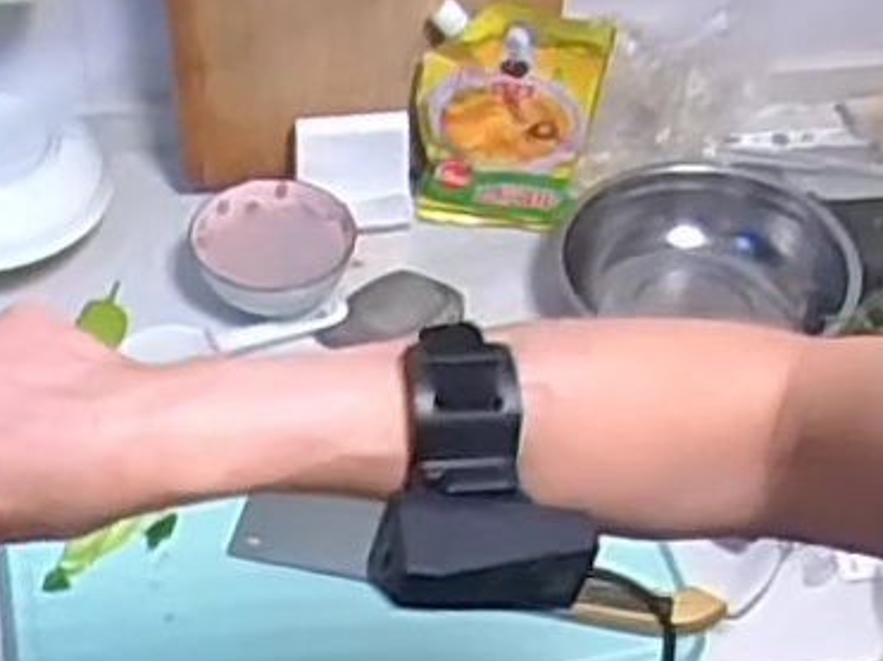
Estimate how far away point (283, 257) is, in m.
1.001
